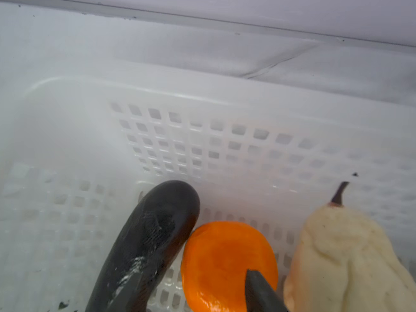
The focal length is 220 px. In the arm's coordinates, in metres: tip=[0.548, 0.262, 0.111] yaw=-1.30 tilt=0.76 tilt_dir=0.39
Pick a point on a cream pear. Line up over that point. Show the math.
Cream pear: at (348, 266)
Spot straight below the gripper: (197, 268)
Offset right in the image ~ 0.073 m
Offset up in the image ~ 0.005 m
Image right, in the arm's axes = (cos(yaw), sin(yaw)) = (cos(-1.30), sin(-1.30)) = (0.267, -0.964)
Image up, in the arm's axes = (-sin(yaw), cos(yaw)) = (0.964, 0.267)
Move = offset right * image right + offset up * image up = 0.073 * (0.267, -0.964) + 0.005 * (0.964, 0.267) = (0.024, -0.069) m
Goal = tip + move = (0.548, 0.262) + (0.024, -0.069) = (0.572, 0.193) m
Length of the move = sqrt(0.024**2 + (-0.069)**2) = 0.073 m
Already lined up (within 0.02 m)? 0.073 >= 0.02, so no
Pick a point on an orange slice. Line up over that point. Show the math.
Orange slice: at (223, 259)
Spot straight below the gripper: (197, 268)
Offset right in the image ~ 0.015 m
Offset up in the image ~ 0.004 m
Image right, in the arm's axes = (cos(yaw), sin(yaw)) = (cos(-1.30), sin(-1.30)) = (0.267, -0.964)
Image up, in the arm's axes = (-sin(yaw), cos(yaw)) = (0.964, 0.267)
Move = offset right * image right + offset up * image up = 0.015 * (0.267, -0.964) + 0.004 * (0.964, 0.267) = (0.008, -0.013) m
Goal = tip + move = (0.548, 0.262) + (0.008, -0.013) = (0.556, 0.249) m
Length of the move = sqrt(0.008**2 + (-0.013)**2) = 0.015 m
Already lined up (within 0.02 m)? 0.015 < 0.02, so yes
